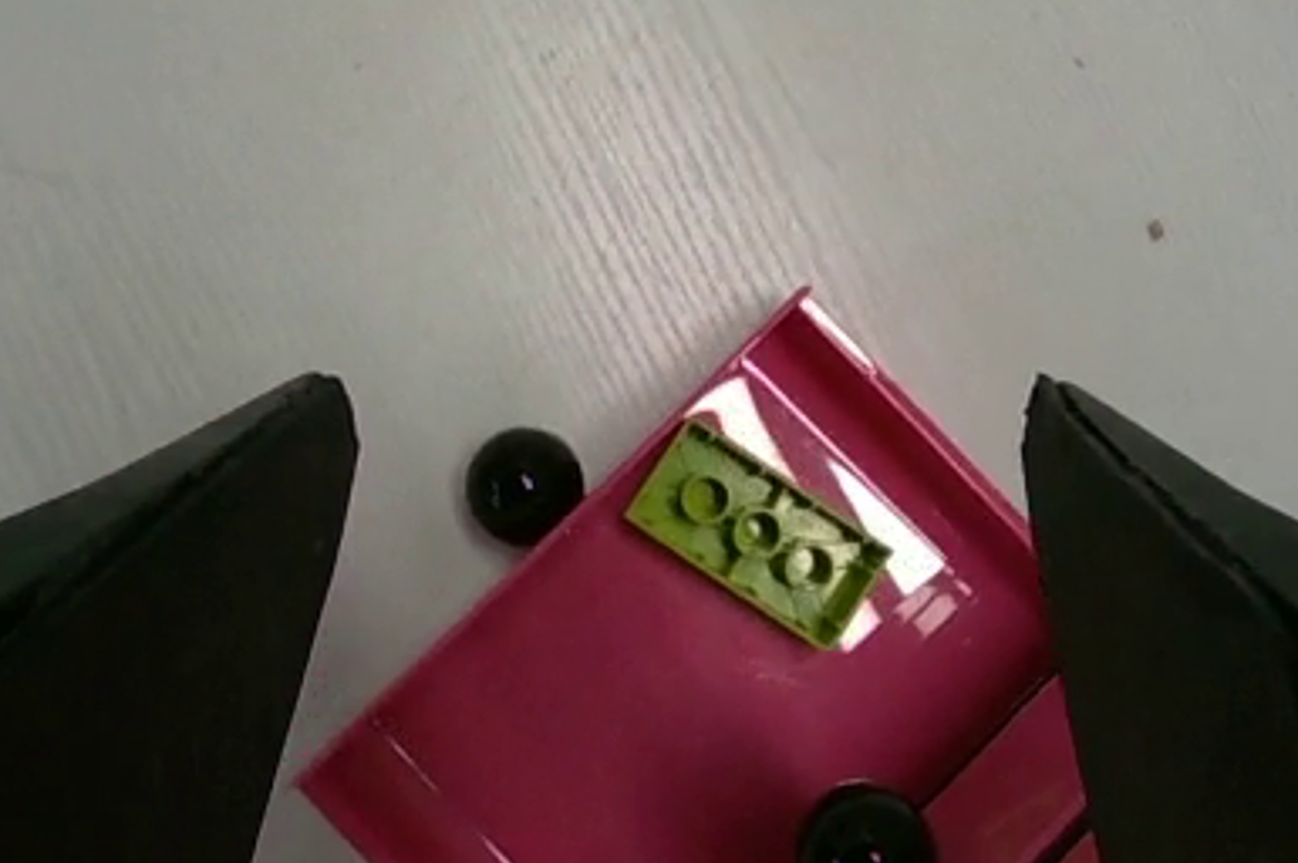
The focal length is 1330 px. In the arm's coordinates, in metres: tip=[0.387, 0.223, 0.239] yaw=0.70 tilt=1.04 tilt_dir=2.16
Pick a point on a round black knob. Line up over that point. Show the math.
Round black knob: at (520, 480)
Spot straight below the gripper: (573, 438)
Offset right in the image ~ -0.013 m
Offset up in the image ~ -0.010 m
Image right, in the arm's axes = (cos(yaw), sin(yaw)) = (cos(0.70), sin(0.70)) = (0.765, 0.644)
Image up, in the arm's axes = (-sin(yaw), cos(yaw)) = (-0.644, 0.765)
Move = offset right * image right + offset up * image up = -0.013 * (0.765, 0.644) + (-0.010) * (-0.644, 0.765) = (-0.004, -0.016) m
Target = tip + move = (0.387, 0.223) + (-0.004, -0.016) = (0.383, 0.207) m
Length of the move = sqrt((-0.004)**2 + (-0.016)**2) = 0.016 m
Lined up before moving (within 0.02 m)? 0.016 < 0.02, so yes
